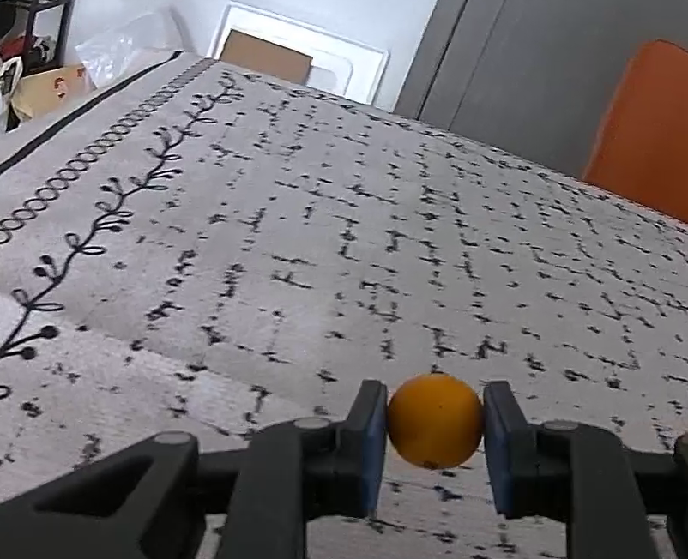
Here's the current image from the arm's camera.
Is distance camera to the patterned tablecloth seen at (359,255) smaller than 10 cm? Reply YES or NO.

NO

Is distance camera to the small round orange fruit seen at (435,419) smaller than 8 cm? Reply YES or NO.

NO

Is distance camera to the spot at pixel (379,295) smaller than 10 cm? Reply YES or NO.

NO

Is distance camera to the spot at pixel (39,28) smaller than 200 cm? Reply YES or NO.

YES

